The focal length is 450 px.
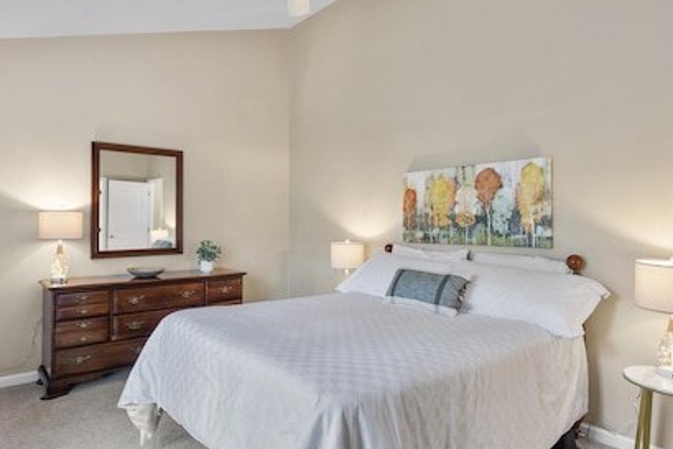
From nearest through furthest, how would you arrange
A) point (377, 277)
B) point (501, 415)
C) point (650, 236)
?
point (501, 415) → point (650, 236) → point (377, 277)

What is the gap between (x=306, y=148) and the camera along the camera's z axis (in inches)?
187

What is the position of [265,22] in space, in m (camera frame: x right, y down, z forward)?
(-0.73, -2.04, 4.51)

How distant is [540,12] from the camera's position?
2.95 metres

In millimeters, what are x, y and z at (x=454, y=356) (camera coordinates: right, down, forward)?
(474, 535, 1837)

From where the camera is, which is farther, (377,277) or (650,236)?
(377,277)

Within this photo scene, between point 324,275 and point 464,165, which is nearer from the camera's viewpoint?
point 464,165

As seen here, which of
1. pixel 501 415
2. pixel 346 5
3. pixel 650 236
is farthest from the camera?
pixel 346 5

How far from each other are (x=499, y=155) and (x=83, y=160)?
324 centimetres

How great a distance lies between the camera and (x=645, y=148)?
254 centimetres

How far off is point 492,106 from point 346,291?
1677 mm

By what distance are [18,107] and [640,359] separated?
14.7 ft

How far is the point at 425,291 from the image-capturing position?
2752mm

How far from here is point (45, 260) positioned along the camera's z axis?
135 inches

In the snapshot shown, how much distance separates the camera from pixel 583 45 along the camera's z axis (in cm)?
277

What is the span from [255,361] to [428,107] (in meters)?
2.59

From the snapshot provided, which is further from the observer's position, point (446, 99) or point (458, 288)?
point (446, 99)

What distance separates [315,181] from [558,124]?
2370mm

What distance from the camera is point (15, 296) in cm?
330

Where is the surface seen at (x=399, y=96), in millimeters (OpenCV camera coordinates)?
(515, -1082, 3836)

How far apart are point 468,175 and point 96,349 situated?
3.01 m

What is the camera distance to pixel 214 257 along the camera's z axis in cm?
404

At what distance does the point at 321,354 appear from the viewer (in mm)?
1804
